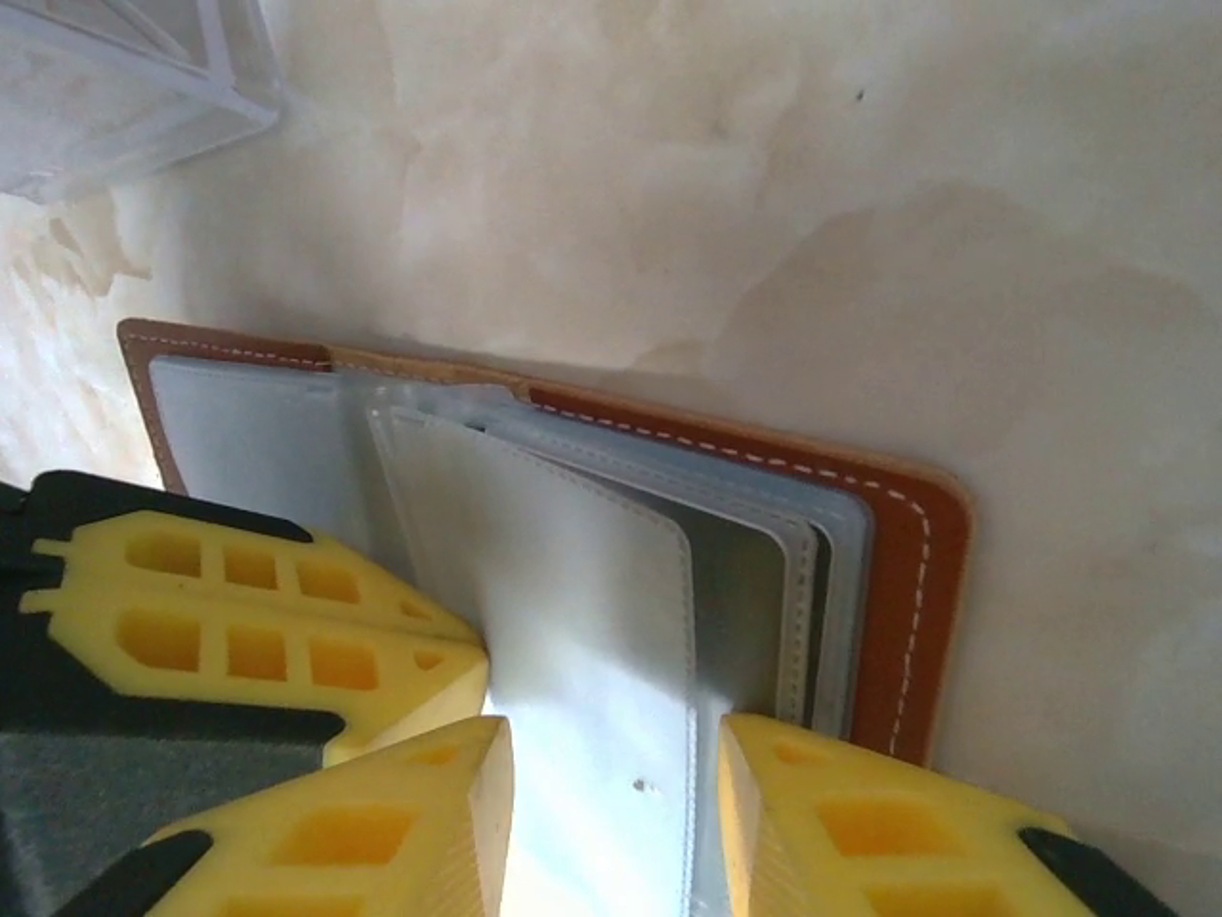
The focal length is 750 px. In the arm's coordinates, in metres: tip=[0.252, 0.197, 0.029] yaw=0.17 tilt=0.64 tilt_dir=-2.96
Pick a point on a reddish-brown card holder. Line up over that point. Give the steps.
Reddish-brown card holder: at (898, 554)
Where the gripper would land: (666, 698)
Gap right in the picture ≈ 0.024 m
Gap up in the picture ≈ 0.028 m
Picture right, in the arm's axes = (cos(yaw), sin(yaw)) = (cos(0.17), sin(0.17)) = (0.986, 0.169)
Picture up, in the arm's axes = (-sin(yaw), cos(yaw)) = (-0.169, 0.986)
Move = gap right · picture right + gap up · picture up = 0.024 · (0.986, 0.169) + 0.028 · (-0.169, 0.986) = (0.019, 0.032) m
New position = tip + move = (0.252, 0.197) + (0.019, 0.032) = (0.271, 0.229) m
Distance to move = √(0.019² + 0.032²) = 0.037 m
Lined up before moving (within 0.02 m)? 0.037 ≥ 0.02, so no
